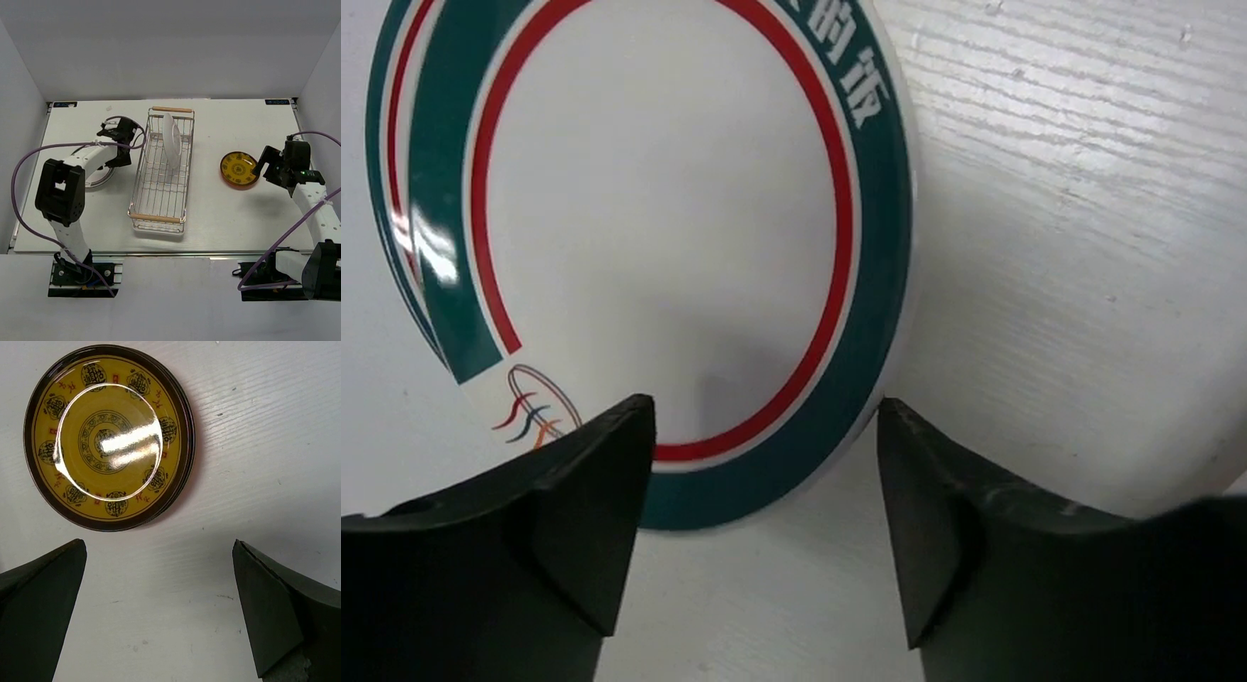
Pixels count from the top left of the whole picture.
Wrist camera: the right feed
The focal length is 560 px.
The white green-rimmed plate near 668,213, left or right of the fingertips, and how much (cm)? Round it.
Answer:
Left by 4 centimetres
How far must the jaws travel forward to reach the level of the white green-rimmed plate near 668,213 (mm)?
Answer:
79 millimetres
